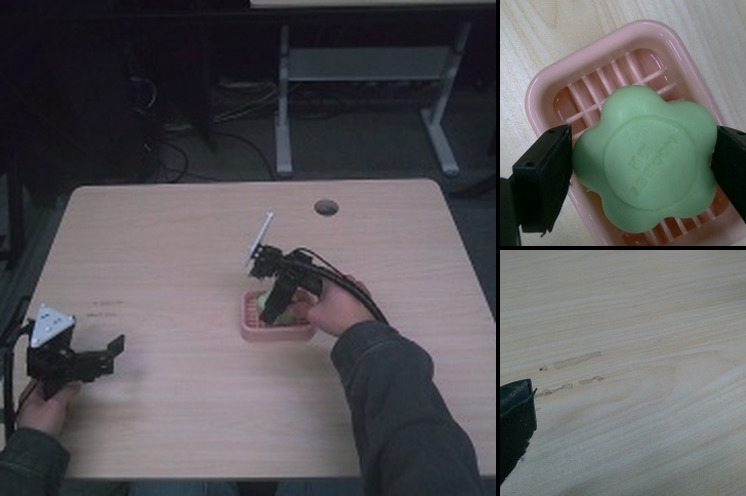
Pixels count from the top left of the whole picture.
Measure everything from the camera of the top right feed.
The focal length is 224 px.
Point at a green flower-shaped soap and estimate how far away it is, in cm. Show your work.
Position in the image: (645, 158)
Endpoints: (643, 232), (646, 88)
Size in the image = √((646 − 643)² + (232 − 88)²) = 144 px
Actual size ≈ 5.0 cm
Depth = focal length × actual size ÷ size in the image = 224 × 5.0 ÷ 144 = 7.8 cm
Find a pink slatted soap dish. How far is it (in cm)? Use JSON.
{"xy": [557, 77], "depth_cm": 11.2}
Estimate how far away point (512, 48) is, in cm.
14.1
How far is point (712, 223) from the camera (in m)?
0.121
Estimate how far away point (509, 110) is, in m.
0.143
